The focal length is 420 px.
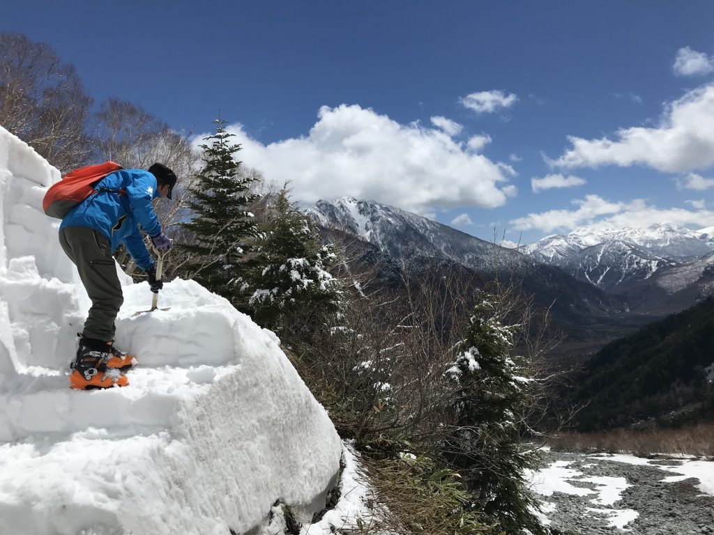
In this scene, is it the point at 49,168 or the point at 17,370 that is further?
the point at 49,168

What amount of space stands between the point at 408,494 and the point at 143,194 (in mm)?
3538

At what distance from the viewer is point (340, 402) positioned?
18.6 ft

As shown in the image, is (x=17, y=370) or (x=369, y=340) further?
(x=369, y=340)

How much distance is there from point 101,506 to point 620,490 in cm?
3807

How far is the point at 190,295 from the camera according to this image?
332 cm

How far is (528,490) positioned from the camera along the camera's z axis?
10.8 m

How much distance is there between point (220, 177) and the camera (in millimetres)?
13930

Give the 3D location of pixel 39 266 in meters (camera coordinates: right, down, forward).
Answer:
(-2.21, -0.01, 2.89)

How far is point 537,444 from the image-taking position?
35.4 feet

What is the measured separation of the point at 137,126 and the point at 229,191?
565 cm

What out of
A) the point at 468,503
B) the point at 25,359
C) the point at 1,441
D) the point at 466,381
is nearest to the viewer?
the point at 1,441

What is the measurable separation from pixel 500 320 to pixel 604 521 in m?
20.6

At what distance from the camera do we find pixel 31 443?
2045 mm

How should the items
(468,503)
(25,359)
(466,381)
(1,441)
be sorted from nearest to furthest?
1. (1,441)
2. (25,359)
3. (468,503)
4. (466,381)

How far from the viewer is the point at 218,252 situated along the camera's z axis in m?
13.5

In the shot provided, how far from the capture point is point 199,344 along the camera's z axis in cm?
271

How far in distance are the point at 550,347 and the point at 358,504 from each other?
8.80 metres

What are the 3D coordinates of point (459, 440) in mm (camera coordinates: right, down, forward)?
(1748, 2964, 7117)

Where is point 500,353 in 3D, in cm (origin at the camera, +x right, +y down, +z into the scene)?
(347, 208, 1003)

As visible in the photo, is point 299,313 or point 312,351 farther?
point 299,313

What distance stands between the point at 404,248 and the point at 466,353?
12.9ft

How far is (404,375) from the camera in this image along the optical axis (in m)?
7.09
